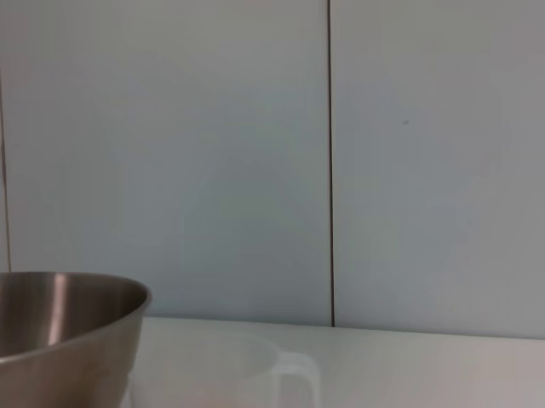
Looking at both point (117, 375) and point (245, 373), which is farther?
point (245, 373)

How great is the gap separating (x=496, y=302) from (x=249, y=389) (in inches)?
10.23

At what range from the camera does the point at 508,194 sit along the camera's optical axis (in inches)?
19.27

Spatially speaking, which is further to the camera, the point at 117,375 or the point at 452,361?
the point at 452,361

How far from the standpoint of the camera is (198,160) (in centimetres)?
56.5

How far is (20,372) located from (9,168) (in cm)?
48.8

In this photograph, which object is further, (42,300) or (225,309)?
(225,309)

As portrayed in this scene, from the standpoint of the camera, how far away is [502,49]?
47.6cm

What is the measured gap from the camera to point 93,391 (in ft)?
0.783

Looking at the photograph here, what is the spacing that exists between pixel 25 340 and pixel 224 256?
0.801ft

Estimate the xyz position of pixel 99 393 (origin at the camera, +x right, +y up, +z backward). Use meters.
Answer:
(-0.084, -0.088, -0.243)

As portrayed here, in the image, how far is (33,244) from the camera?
629 millimetres

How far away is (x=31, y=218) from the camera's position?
62.6 cm

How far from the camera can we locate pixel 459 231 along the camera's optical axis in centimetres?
50.4

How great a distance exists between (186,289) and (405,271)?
0.243 meters

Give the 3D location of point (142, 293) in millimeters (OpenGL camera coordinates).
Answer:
(-84, -55, -323)

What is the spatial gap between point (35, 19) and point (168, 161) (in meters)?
0.226

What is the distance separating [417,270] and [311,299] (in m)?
0.115

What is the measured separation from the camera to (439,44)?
48.9 centimetres

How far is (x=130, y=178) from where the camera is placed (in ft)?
1.928

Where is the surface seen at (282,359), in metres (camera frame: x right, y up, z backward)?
(0.004, -0.137, -0.460)

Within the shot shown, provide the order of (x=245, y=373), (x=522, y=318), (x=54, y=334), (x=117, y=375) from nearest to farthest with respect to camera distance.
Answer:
(x=117, y=375), (x=54, y=334), (x=245, y=373), (x=522, y=318)

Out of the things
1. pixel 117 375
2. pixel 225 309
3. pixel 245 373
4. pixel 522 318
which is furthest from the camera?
pixel 225 309
